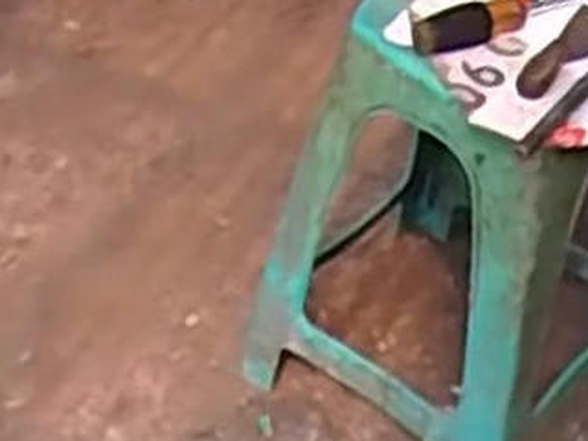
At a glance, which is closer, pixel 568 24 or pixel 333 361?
pixel 568 24

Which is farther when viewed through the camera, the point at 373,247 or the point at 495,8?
the point at 373,247

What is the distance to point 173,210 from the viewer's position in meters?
1.720

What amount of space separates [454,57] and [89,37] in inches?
33.36

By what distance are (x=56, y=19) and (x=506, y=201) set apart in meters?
0.983

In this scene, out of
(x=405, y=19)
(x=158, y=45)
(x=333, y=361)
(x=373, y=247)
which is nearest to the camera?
(x=405, y=19)

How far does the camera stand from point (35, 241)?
1.638m

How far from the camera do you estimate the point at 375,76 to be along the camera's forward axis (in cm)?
118.6

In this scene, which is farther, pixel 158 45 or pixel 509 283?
pixel 158 45

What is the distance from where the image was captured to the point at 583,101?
3.679 feet

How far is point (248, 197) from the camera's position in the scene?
68.65 inches

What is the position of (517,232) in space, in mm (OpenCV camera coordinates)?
(183, 10, 1159)

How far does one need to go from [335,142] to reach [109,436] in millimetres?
415

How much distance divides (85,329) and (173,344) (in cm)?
9.4

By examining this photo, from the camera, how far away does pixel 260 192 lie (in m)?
1.734

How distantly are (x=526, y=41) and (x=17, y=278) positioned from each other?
0.690m

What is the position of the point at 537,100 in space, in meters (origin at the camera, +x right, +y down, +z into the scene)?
(0.193, -0.096, 1.123)

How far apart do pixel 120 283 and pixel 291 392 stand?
246 millimetres

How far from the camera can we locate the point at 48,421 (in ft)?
4.771

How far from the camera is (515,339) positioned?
1242 mm

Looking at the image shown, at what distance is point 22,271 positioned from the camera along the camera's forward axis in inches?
62.91

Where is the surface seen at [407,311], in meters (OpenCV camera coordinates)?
(0.126, 0.101, 1.570)

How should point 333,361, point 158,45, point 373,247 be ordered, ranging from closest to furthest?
point 333,361 < point 373,247 < point 158,45
